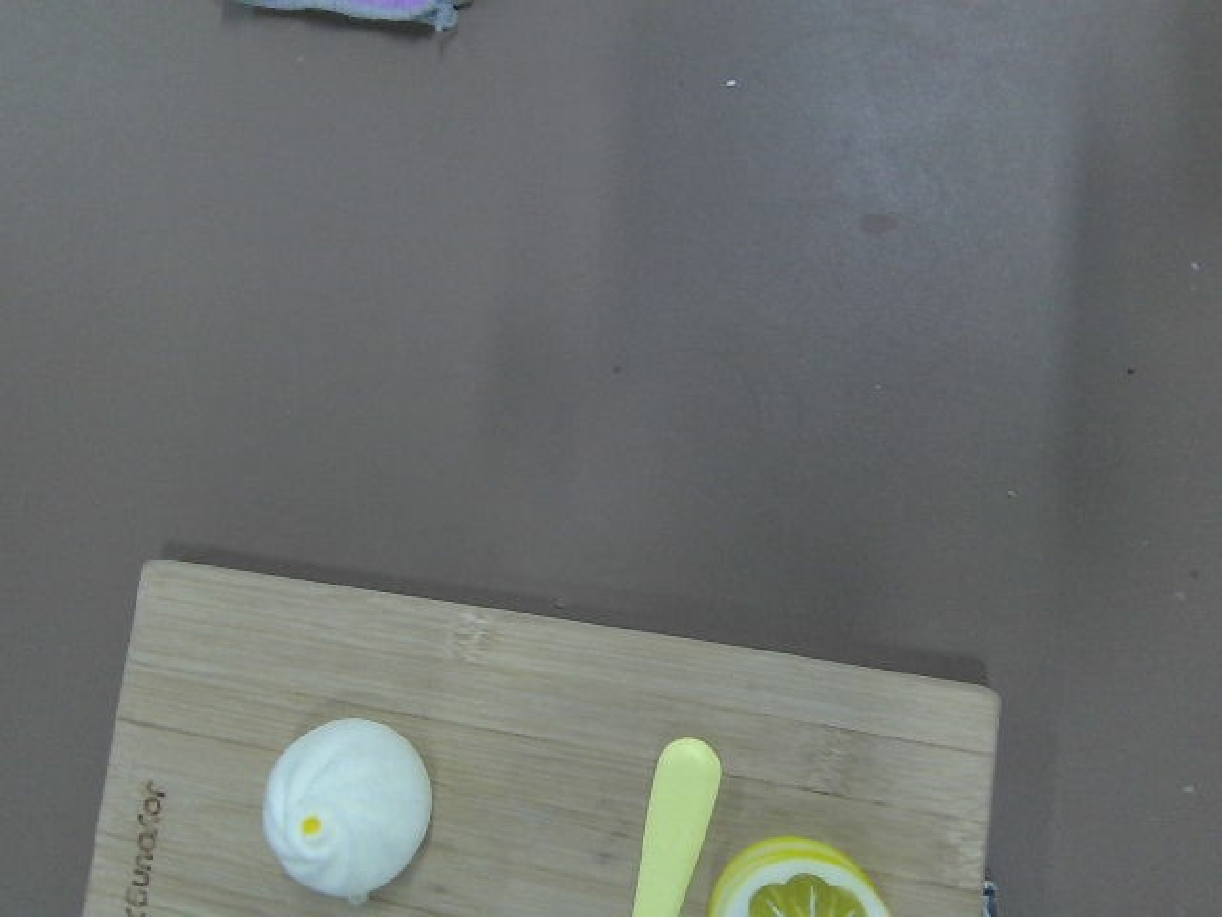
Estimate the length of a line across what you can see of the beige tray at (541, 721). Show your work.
Physical size ≈ 32.9 cm
Edges: (114, 736), (981, 865)
Size in the image = √((981 − 114)² + (865 − 736)²) = 877 px
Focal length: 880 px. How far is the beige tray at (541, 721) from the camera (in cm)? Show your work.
Depth = focal length × physical size ÷ size in the image = 880 × 32.9 ÷ 877 = 33.0 cm
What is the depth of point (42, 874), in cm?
37.2
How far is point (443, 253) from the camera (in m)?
0.369
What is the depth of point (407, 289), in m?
0.371
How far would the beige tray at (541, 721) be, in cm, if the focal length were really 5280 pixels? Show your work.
Depth = focal length × physical size ÷ size in the image = 5280 × 32.9 ÷ 877 = 198.1 cm
